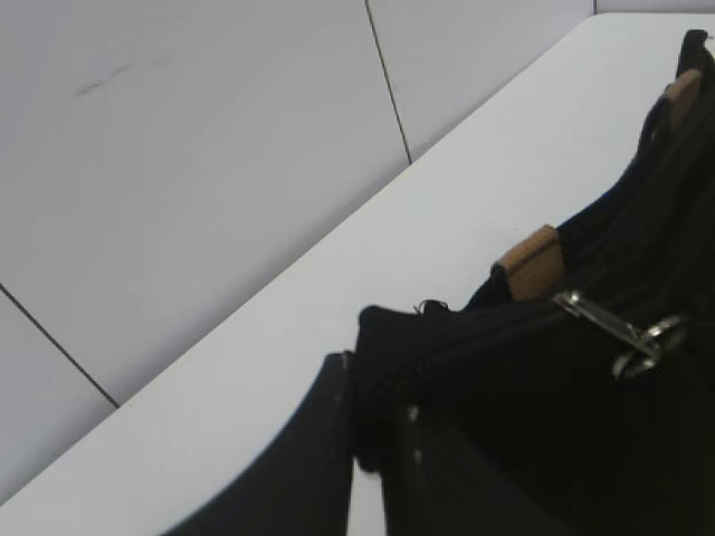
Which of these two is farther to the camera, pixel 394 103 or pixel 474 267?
pixel 394 103

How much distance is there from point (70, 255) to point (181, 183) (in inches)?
3.96

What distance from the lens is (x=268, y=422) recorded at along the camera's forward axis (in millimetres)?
403

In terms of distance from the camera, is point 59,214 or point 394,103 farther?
point 394,103

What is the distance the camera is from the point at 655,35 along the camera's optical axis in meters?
0.714

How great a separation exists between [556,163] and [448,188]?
109 millimetres

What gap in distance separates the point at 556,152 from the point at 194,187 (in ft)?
1.185

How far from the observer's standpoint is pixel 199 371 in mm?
466

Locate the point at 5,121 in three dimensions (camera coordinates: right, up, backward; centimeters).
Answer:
(-23.1, 8.4, -36.4)

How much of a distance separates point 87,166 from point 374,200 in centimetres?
28.8

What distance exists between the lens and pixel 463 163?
60.6 cm

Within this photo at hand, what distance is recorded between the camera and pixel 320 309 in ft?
1.587

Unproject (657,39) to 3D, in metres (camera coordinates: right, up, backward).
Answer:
(0.379, 0.266, -0.701)

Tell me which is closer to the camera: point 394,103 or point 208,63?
point 208,63

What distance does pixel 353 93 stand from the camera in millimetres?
558

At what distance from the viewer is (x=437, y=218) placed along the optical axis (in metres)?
0.540

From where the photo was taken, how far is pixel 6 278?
394mm
